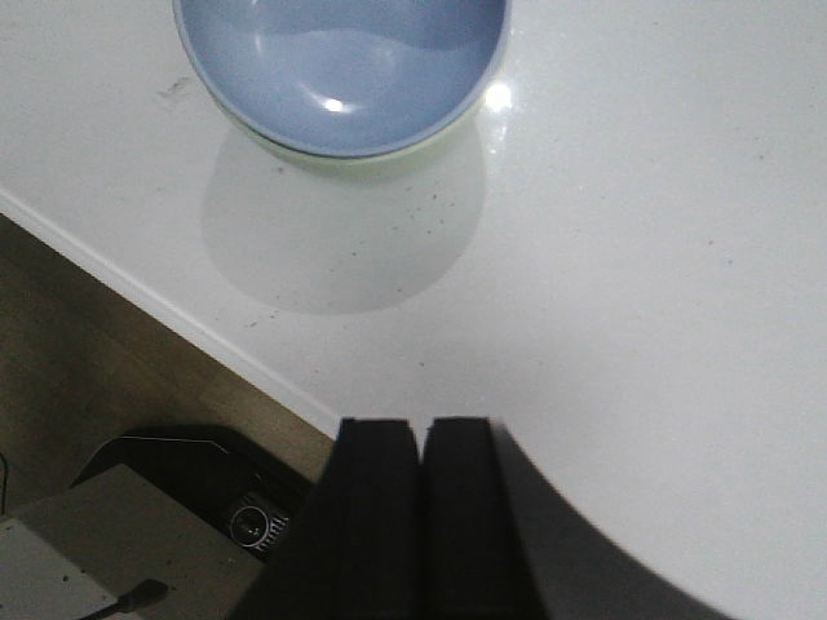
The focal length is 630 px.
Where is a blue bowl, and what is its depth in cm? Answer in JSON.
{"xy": [331, 78], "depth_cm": 33.1}
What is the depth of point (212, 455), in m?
0.911
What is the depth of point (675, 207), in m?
0.307
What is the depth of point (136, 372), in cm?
100.6
